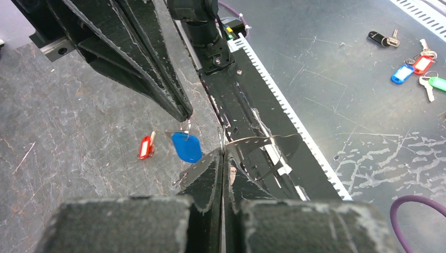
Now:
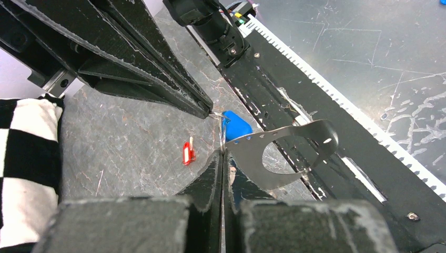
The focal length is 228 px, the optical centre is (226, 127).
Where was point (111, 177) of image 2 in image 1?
[44, 153]
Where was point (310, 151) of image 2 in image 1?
[268, 173]
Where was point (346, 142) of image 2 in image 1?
[302, 173]
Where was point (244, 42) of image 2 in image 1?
[230, 57]
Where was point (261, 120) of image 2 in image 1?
[229, 133]
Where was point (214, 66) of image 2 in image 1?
[195, 69]
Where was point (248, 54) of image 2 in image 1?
[231, 69]
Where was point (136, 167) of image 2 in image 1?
[80, 149]
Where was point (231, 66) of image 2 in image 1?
[212, 75]
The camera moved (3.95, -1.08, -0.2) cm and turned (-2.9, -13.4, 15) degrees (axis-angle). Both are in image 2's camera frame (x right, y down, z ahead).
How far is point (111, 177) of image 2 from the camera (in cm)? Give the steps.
Match in image 1: (44, 153)
Lens distortion: small
Without the rotation = (44, 153) rotated by (2.9, 13.4, -15) degrees = (128, 172)
Shift in x = 128 − 111 = 17 px
Pixels from centre = 128 − 226 = -98 px
Depth = (focal length × move right − pixels from centre × move ahead) / shift = (228 × 3.95 − (-98) × (-0.2)) / 17 = (900.6 − 19.6) / 17 = 881 / 17 = 51.8 cm
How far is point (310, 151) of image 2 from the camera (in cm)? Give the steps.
Match in image 1: (268, 173)
Lens distortion: small
Without the rotation = (268, 173) rotated by (2.9, 13.4, -15) degrees = (336, 144)
Shift in x = 336 − 310 = 26 px
Pixels from centre = 336 − 226 = 110 px
Depth = (focal length × move right − pixels from centre × move ahead) / shift = (228 × 3.95 − 110 × (-0.2)) / 26 = (900.6 − (-22)) / 26 = 922.6 / 26 = 35.5 cm
